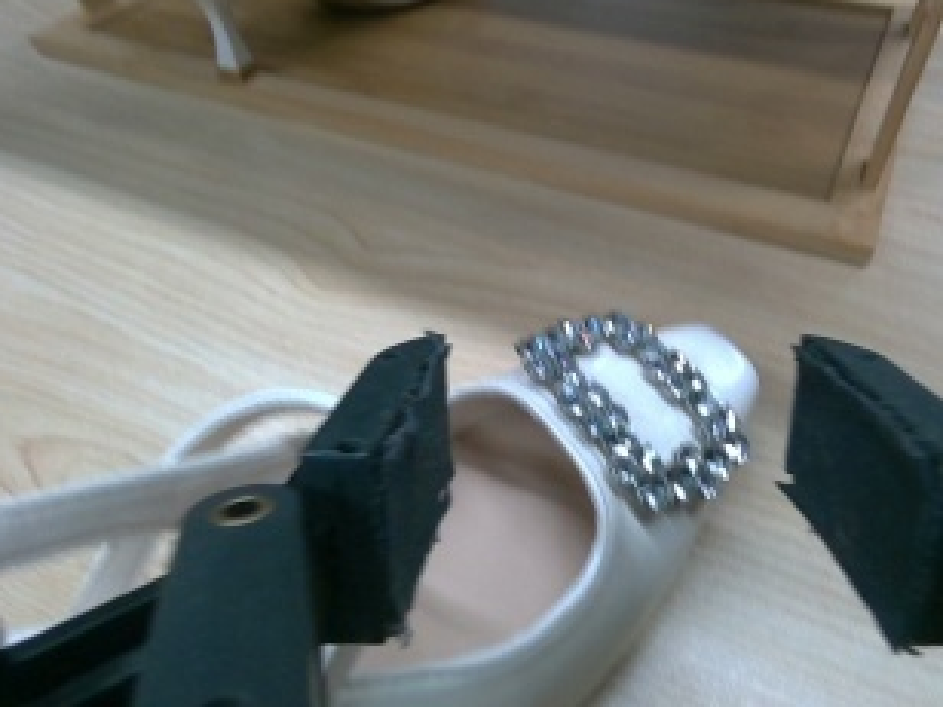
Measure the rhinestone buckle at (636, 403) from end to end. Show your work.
True size: about 5.6 cm
Edge pixels: (567, 322), (714, 494)
Size in pixels = sqrt((714 - 567)^2 + (494 - 322)^2) = 226 px
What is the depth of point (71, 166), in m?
0.307
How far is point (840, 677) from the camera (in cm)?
15.4
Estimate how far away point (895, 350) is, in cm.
21.7
